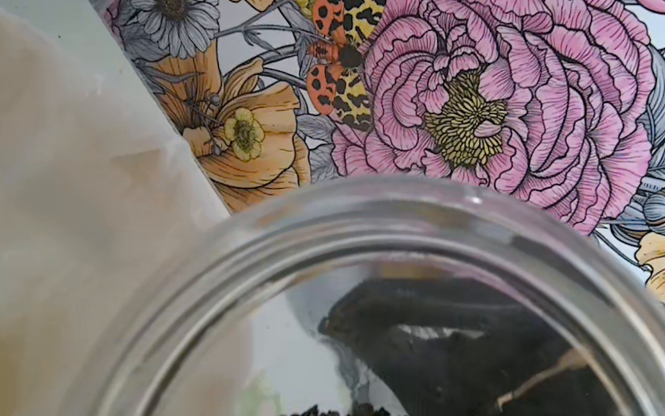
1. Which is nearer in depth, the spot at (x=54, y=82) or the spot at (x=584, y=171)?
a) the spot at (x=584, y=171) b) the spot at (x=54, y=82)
b
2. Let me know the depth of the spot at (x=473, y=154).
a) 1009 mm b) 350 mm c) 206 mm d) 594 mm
d
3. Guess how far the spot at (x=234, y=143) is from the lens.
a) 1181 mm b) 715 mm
b
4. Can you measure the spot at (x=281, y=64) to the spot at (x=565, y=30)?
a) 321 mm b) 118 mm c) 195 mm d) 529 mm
a
